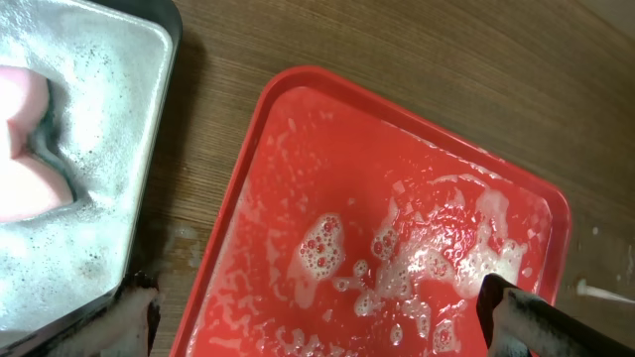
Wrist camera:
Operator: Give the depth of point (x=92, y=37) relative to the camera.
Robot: 9.0 inches
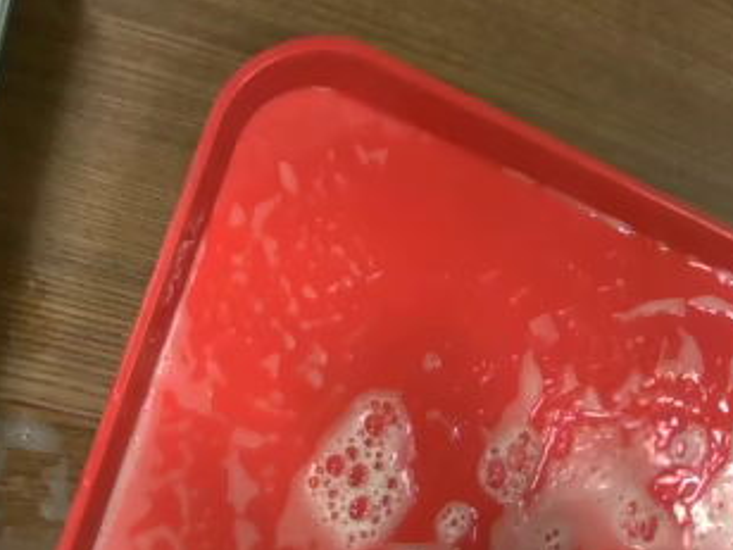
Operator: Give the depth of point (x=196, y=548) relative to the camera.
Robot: 10.5 inches
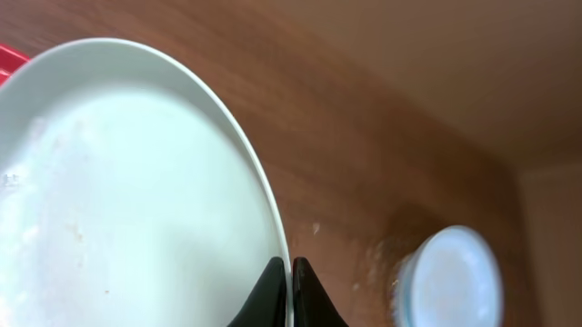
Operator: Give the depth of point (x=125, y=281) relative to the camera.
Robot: 4.7 inches
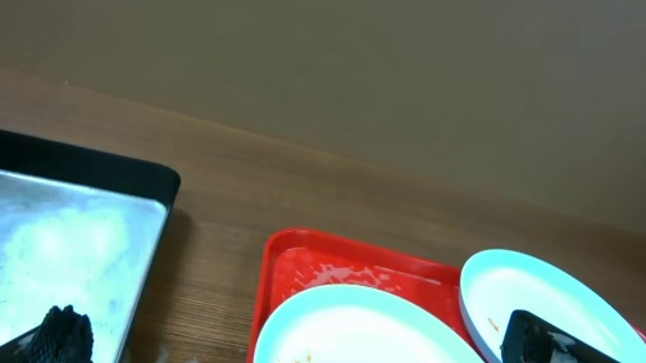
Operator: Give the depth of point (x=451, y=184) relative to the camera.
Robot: 26.7 inches
